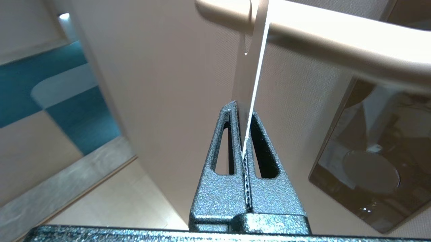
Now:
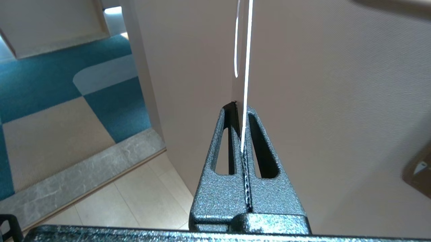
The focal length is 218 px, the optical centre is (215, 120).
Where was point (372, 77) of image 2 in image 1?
[271, 82]
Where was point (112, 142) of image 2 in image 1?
[80, 155]
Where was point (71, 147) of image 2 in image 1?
[35, 165]
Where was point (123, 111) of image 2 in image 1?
[90, 121]
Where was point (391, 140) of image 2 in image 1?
[298, 142]
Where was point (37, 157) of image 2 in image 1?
out of view
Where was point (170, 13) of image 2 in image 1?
[106, 20]
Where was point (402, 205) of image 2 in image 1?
[319, 202]
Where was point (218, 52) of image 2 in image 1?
[152, 59]
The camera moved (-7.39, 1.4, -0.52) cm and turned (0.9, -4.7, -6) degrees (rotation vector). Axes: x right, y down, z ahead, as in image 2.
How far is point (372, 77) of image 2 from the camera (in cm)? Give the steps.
Match in image 1: (271, 82)
Lens distortion: small
Without the rotation = (271, 82) rotated by (-0.9, 4.7, 6) degrees = (294, 92)
Shift in x = 294 - 372 = -78 px
Pixels from centre = 294 - 215 = 79 px
Depth = (focal length * move right - pixels from centre * move ahead) / shift = (218 * (-7.39) - 79 * (-0.52)) / (-78) = (-1611.02 - (-41.08)) / (-78) = -1569.94 / (-78) = 20.1 cm
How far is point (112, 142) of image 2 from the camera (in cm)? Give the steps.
Match in image 1: (80, 155)
Lens distortion: small
Without the rotation = (80, 155) rotated by (-0.9, 4.7, 6) degrees = (100, 144)
Shift in x = 100 - 112 = -12 px
Pixels from centre = 100 - 215 = -115 px
Depth = (focal length * move right - pixels from centre * move ahead) / shift = (218 * (-7.39) - (-115) * (-0.52)) / (-12) = (-1611.02 - 59.8) / (-12) = -1670.82 / (-12) = 139.2 cm
